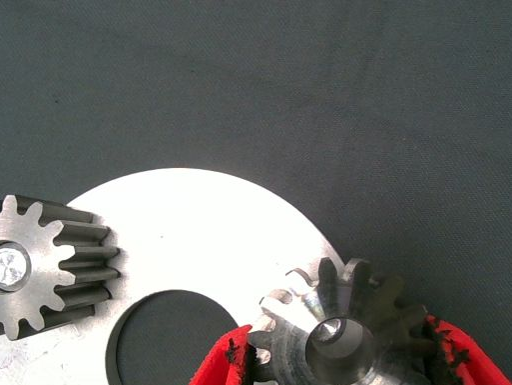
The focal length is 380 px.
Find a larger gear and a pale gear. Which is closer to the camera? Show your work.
Larger gear: pixel (341, 362), depth: about 8.9 cm
Pale gear: pixel (37, 268), depth: about 11.2 cm
Depths: 8.9 < 11.2
Closer: larger gear
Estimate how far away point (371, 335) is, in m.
0.08
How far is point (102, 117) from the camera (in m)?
0.15
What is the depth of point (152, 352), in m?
0.14
